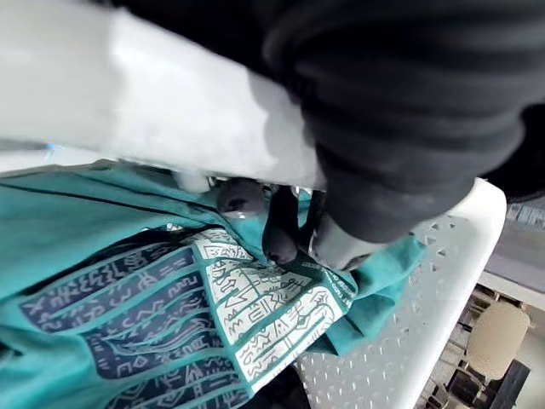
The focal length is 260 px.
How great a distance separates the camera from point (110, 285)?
99 millimetres

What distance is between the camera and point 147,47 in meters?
0.05

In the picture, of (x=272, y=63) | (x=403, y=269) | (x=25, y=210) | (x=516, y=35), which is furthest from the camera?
(x=403, y=269)

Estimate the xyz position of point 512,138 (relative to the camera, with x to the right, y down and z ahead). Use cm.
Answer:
(3.9, -1.3, 4.3)

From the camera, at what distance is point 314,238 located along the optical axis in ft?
0.29

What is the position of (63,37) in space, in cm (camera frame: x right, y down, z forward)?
(-3.7, -3.0, 4.3)

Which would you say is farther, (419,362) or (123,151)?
(419,362)

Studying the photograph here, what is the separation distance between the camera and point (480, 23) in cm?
3.1

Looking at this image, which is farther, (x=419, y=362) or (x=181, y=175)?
(x=419, y=362)

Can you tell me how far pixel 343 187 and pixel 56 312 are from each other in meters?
0.10

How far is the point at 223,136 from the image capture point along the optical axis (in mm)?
62

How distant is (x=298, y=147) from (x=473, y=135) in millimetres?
37

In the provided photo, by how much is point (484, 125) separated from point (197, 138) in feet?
0.18

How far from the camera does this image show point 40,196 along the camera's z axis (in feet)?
0.34

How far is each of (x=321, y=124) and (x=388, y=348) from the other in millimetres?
195

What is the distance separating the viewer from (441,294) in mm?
159

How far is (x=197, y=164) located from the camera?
65 mm

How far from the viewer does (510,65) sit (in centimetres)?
3.1

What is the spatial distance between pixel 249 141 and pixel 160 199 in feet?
0.24

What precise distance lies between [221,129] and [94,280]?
7.9cm

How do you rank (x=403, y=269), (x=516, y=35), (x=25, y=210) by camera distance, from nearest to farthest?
(x=516, y=35) → (x=25, y=210) → (x=403, y=269)

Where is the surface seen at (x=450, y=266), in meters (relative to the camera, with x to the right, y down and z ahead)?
(0.101, 0.031, 0.152)

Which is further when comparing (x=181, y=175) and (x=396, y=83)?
(x=181, y=175)
